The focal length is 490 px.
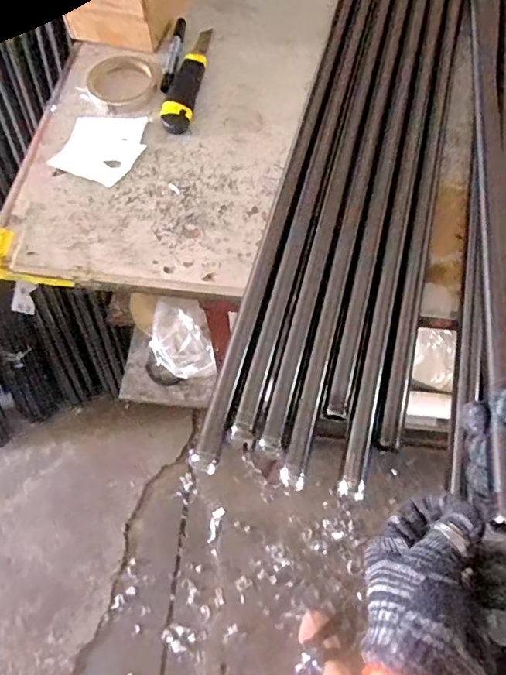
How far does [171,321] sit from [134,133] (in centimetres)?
51.8

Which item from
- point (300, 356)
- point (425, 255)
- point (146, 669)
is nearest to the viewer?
point (300, 356)

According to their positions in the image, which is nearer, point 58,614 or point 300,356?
point 300,356

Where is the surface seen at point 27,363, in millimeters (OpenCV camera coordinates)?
(-545, 63, 1181)

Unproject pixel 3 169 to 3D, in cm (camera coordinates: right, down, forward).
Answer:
(-34.3, -23.0, 67.2)

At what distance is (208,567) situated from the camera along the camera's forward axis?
3.809 ft

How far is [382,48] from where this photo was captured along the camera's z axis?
2.130 ft

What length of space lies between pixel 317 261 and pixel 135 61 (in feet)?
1.243

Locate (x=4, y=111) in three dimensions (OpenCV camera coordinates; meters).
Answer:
(-0.332, -0.302, 0.652)

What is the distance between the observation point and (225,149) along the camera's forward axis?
0.607 m

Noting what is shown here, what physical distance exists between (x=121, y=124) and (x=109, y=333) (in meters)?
0.672

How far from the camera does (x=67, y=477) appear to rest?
1.254 meters

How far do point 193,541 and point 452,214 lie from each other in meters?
0.971

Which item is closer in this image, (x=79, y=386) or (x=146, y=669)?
(x=146, y=669)

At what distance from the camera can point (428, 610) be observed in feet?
0.891

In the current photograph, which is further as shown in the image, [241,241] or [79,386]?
[79,386]

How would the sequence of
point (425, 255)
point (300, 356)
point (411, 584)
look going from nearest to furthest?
point (411, 584)
point (300, 356)
point (425, 255)

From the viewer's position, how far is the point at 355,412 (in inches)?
17.63

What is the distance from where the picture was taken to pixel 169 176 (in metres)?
0.586

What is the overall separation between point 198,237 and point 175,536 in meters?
0.885

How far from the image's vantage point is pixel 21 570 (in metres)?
1.188

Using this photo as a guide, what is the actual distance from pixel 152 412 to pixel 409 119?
3.107ft

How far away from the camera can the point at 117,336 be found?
1.221 metres
